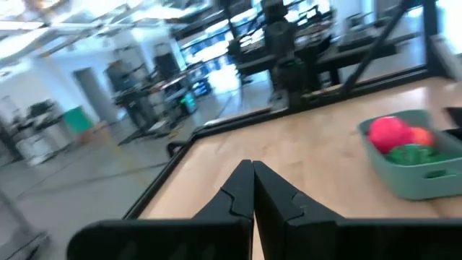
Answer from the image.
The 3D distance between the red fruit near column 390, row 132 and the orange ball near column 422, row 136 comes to 5 cm.
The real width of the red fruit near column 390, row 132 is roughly 6 cm.
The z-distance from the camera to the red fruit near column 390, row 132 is 33 cm.
